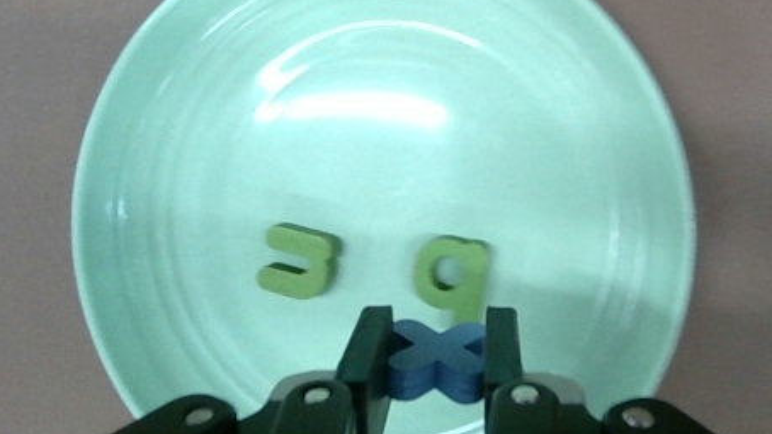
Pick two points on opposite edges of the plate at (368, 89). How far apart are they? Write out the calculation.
Physical size ≈ 19.4 cm
Opposite edges: (78, 166), (685, 163)
Apparent size = √((685 - 78)² + (166 - 163)²) = 607 px
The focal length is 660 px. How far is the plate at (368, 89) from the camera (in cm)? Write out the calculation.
Depth = focal length · physical size / apparent size = 660 · 19.4 / 607 = 21.1 cm
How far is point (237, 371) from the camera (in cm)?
23.1
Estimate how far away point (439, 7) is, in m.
0.22
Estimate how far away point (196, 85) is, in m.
0.23
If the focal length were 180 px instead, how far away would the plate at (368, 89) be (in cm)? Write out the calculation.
Depth = focal length · physical size / apparent size = 180 · 19.4 / 607 = 5.8 cm
